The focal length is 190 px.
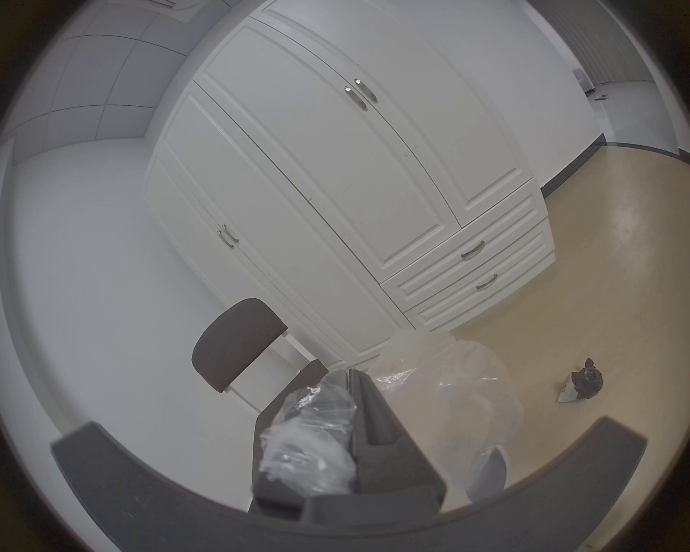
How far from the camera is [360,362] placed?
1027 millimetres

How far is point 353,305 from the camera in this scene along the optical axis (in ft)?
2.78

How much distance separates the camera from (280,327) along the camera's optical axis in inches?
26.11

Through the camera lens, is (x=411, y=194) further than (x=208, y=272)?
No

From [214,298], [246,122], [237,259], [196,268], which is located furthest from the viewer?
[214,298]

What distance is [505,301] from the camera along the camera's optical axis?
28.15 inches

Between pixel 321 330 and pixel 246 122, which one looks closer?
pixel 246 122

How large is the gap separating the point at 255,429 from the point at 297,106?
1169 millimetres

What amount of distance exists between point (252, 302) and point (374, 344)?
0.64 metres

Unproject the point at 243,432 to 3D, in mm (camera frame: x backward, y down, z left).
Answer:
(-802, 906, 590)

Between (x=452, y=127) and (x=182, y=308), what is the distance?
5.308 ft

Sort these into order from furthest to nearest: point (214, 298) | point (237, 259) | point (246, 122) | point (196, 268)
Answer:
point (214, 298)
point (196, 268)
point (237, 259)
point (246, 122)

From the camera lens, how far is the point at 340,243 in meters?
0.72

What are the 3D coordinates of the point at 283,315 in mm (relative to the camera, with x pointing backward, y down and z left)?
(-939, 202, 325)

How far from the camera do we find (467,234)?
0.62m

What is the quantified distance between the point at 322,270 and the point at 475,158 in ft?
2.40

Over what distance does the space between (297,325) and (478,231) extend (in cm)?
93.9

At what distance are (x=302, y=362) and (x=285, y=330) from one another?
0.54 m

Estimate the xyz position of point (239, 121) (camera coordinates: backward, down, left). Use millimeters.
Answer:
(-539, -613, 419)

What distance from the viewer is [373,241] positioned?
0.70 metres

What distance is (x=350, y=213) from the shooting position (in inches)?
26.18

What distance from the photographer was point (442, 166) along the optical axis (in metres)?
0.54
